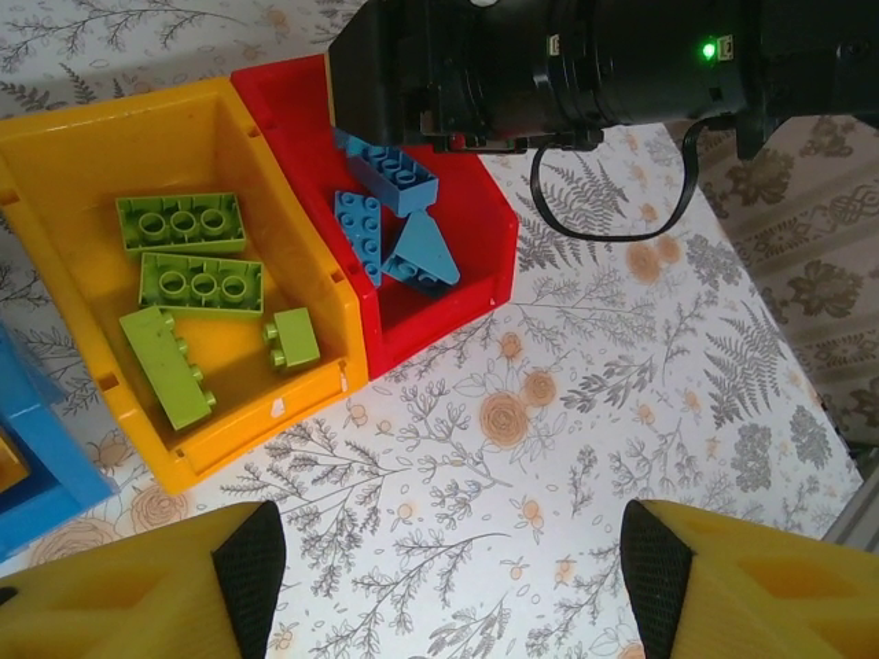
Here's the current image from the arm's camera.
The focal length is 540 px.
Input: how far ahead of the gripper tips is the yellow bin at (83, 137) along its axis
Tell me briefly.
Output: 19.5 centimeters ahead.
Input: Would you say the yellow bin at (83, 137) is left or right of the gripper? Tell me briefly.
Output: Left, no doubt.
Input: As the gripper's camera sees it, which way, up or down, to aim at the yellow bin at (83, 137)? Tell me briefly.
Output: Up in the wrist-cam view.
